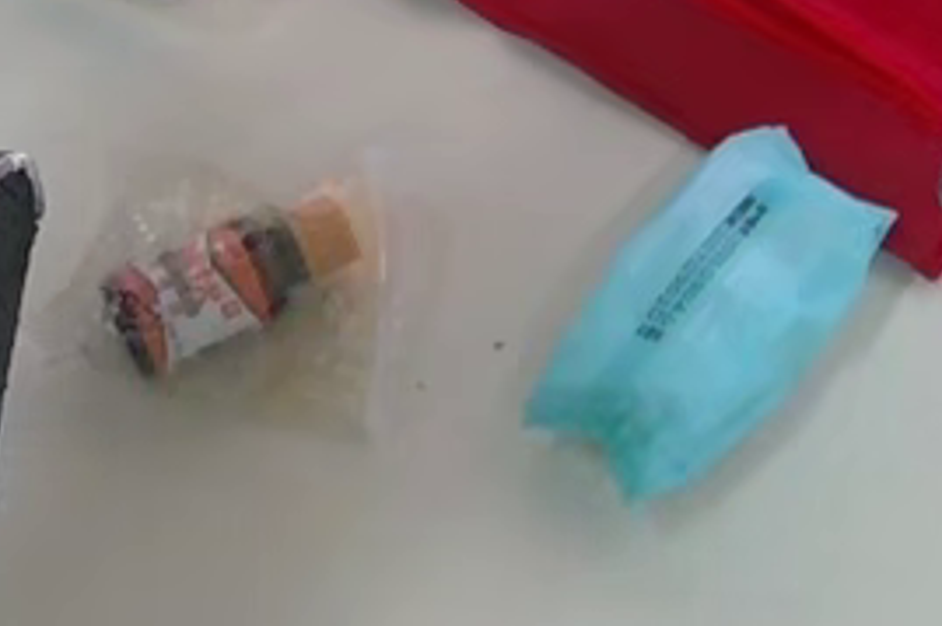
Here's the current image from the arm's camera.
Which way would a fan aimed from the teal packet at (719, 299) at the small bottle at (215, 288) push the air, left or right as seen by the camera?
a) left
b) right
a) left
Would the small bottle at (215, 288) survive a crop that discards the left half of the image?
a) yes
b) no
b) no
